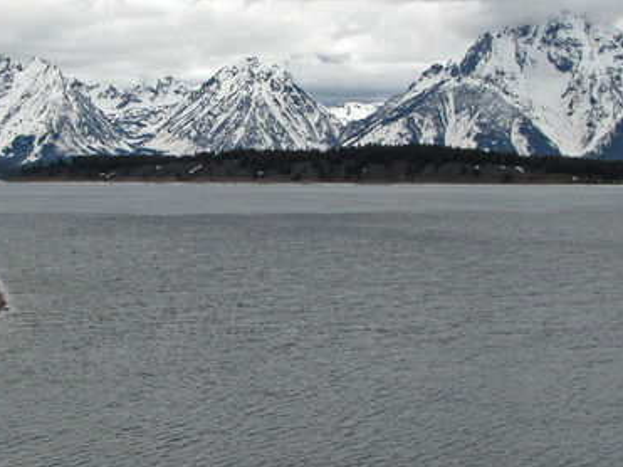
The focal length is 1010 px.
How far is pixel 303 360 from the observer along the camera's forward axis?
136 ft

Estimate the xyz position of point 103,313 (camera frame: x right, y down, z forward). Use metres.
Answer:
(-11.47, 4.37, 55.45)

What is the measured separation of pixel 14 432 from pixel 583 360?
23.2 metres

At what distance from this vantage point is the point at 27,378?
3747 cm

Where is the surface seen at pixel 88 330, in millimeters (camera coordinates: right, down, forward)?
(-11014, 4739, 49661)

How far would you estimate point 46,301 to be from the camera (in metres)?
60.4

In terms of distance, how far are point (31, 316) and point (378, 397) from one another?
25.7 m

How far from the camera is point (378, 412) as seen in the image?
32747 mm

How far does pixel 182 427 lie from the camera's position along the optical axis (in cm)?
3050

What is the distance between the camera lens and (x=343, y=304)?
5870 cm

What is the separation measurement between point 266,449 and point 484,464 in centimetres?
588

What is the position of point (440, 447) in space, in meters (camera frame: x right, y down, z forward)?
(3.59, 5.95, 28.66)

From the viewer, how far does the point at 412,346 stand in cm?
4505

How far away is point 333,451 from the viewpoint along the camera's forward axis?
28.1 meters

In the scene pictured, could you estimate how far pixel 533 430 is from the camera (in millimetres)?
30608
